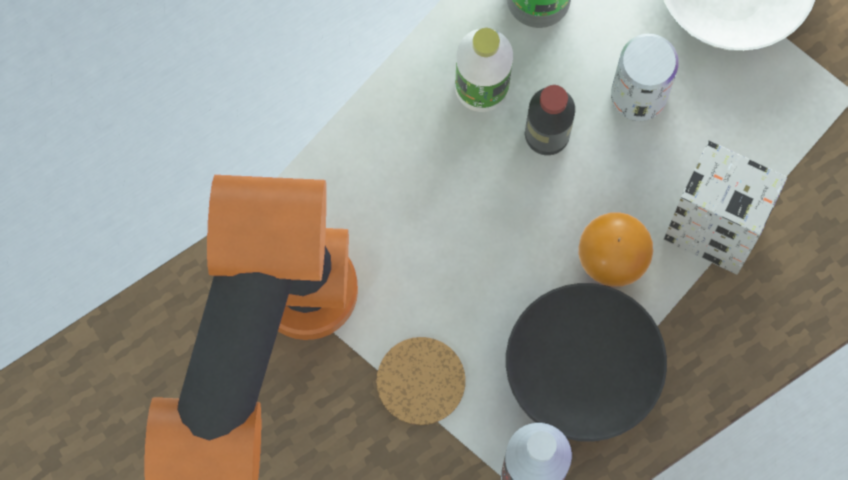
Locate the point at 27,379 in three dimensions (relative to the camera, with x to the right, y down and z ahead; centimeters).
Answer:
(-44.5, 15.7, 256.6)

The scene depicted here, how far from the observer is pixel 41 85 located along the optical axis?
3.63 m

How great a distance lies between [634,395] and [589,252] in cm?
16.8

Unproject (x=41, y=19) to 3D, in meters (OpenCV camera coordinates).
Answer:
(-0.612, -0.353, 3.655)

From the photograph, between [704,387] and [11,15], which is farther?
[11,15]

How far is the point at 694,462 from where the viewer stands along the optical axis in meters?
3.48

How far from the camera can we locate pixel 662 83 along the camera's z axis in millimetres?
2530

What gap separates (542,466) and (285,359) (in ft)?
1.18

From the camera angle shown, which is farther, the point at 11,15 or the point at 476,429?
the point at 11,15

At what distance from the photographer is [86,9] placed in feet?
12.01

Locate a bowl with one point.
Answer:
[586,361]

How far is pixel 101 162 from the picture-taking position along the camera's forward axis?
359.5 cm

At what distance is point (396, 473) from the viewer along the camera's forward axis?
2.54 meters

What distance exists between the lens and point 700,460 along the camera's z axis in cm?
348.0

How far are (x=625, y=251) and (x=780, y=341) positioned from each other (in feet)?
0.70

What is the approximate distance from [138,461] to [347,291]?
0.30m

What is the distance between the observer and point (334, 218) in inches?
102.91

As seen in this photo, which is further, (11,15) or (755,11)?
(11,15)

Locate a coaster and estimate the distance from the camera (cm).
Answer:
(421,380), 256.2 cm
